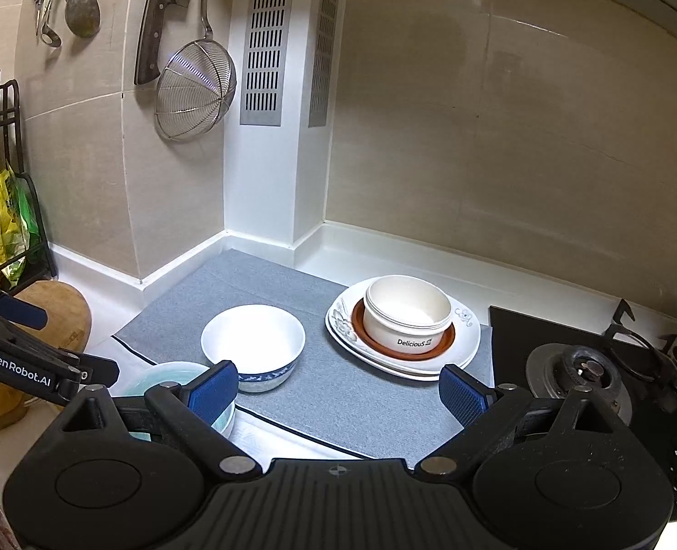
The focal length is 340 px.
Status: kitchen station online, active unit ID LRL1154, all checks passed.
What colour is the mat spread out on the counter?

The mat is greyish blue.

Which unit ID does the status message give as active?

The active unit ID is LRL1154.

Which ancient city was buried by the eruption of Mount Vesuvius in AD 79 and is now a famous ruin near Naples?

Pompeii

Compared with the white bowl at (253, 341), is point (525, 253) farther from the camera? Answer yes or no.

yes

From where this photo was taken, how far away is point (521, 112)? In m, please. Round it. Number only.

0.49

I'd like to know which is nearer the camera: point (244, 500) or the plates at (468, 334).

point (244, 500)

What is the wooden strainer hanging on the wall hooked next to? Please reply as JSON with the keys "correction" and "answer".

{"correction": "The strainer is made of metal wire mesh, not wood.", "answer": "It hangs next to a knife with a dark handle."}

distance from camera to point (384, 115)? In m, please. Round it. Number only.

0.58

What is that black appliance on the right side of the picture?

It is a gas stove with a burner.

